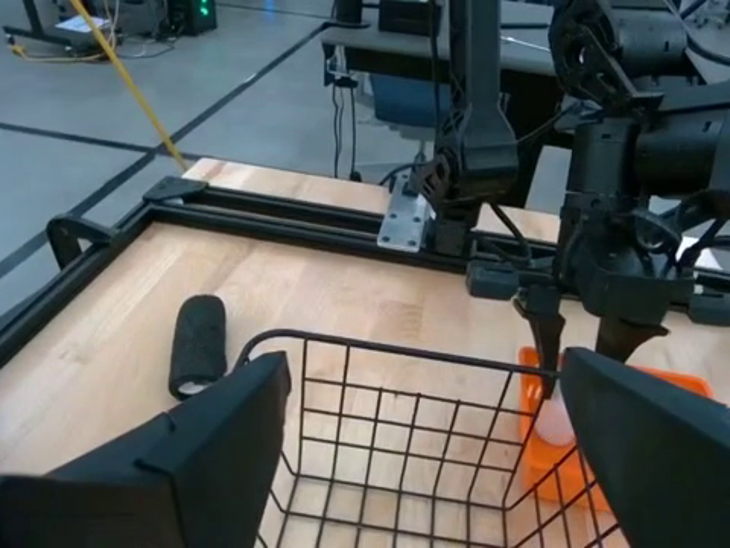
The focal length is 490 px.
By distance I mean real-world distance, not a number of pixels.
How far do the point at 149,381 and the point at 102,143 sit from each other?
2.621 meters

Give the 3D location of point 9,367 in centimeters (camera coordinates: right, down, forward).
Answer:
(-30.4, 8.0, 42.6)

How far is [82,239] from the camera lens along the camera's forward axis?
1.809 ft

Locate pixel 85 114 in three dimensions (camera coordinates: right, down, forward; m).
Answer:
(-1.621, -0.923, 2.903)

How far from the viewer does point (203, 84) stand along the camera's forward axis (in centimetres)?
342.6

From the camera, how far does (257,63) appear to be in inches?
151.93

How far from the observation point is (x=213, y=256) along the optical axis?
0.568 m

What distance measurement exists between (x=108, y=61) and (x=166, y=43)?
0.634 meters

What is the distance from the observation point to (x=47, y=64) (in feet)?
11.443

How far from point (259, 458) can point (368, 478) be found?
300mm

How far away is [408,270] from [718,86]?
355mm

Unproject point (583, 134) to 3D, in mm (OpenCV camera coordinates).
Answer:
(147, -94, 326)

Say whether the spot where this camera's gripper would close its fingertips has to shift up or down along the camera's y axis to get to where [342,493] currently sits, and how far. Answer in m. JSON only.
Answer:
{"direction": "down", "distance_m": 0.140}

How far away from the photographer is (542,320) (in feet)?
1.130

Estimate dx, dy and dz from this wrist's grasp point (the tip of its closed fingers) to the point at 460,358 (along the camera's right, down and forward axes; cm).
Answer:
(4.4, 3.1, 18.7)

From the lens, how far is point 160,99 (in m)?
3.158

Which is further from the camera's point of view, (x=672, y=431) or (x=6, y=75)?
(x=6, y=75)

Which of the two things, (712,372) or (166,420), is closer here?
(166,420)

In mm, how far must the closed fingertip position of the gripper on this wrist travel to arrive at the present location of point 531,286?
262

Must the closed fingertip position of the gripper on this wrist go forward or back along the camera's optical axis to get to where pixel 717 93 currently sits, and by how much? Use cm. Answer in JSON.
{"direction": "forward", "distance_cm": 15.1}

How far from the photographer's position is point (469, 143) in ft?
1.527

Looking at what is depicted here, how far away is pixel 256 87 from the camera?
11.308ft

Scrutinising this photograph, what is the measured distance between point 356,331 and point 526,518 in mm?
224

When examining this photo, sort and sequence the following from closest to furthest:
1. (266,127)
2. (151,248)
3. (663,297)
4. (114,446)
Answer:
1. (114,446)
2. (663,297)
3. (151,248)
4. (266,127)

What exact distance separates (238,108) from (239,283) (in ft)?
9.478

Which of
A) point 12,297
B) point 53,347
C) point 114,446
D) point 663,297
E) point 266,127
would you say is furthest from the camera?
point 266,127

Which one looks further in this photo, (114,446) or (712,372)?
(712,372)
